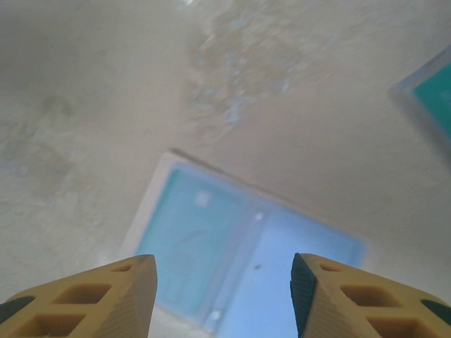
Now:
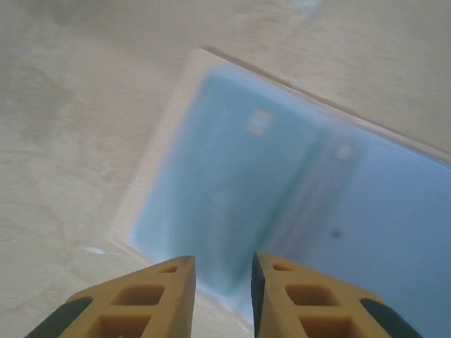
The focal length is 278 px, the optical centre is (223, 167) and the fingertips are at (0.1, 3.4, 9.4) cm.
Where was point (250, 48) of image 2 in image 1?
[198, 145]
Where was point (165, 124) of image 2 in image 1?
[147, 200]
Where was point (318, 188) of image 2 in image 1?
[243, 238]
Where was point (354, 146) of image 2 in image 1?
[262, 211]
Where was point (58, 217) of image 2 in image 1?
[59, 255]
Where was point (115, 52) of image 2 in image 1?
[108, 139]
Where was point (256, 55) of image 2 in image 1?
[201, 149]
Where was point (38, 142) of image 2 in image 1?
[46, 199]
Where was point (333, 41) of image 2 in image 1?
[247, 144]
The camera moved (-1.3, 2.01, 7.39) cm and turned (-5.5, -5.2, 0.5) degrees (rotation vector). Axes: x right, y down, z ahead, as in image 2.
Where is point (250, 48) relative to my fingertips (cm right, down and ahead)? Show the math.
In image 1: (198, 145)
Lens distortion: small
With the camera's turn undone = (198, 145) rotated by (5.5, 5.2, -0.5) degrees = (223, 118)
Shift in y = 118 − 48 = 70 px
Pixels from centre = 118 − 167 = -49 px
Depth = (focal length × move down − pixels from centre × move ahead) ÷ shift = (278 × 2.01 − (-49) × 7.39) ÷ 70 = (558.78 − (-362.11)) ÷ 70 = 920.89 ÷ 70 = 13.2 cm
Right of the camera = (x − centre x) × depth ÷ focal length = (250 − 223) × 13.2 ÷ 278 = 1.3 cm
Down from the camera = (y − centre y) × depth ÷ focal length = (48 − 167) × 13.2 ÷ 278 = -5.7 cm
Offset = (right, down, depth) − fingertips = (1.3, -5.7, 13.2) − (0.1, 3.4, 9.4) = (1.2, -9.1, 3.8) cm
Would closing now pinch that exact spot? no
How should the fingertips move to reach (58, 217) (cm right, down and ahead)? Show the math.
In image 1: (59, 255)
Lens distortion: small
With the camera's turn undone = (59, 255) rotated by (5.5, 5.2, -0.5) degrees = (95, 224)
Shift in x = 95 − 58 = 37 px
Pixels from centre = 95 − 223 = -128 px
Depth = (focal length × move right − pixels from centre × move ahead) ÷ shift = (278 × (-1.3) − (-128) × 7.39) ÷ 37 = (-361.4 − (-945.92)) ÷ 37 = 584.52 ÷ 37 = 15.8 cm
Right of the camera = (x − centre x) × depth ÷ focal length = (58 − 223) × 15.8 ÷ 278 = -9.4 cm
Down from the camera = (y − centre y) × depth ÷ focal length = (217 − 167) × 15.8 ÷ 278 = 2.8 cm
Offset = (right, down, depth) − fingertips = (-9.4, 2.8, 15.8) − (0.1, 3.4, 9.4) = (-9.5, -0.6, 6.4) cm
Would closing now pinch that exact spot? no
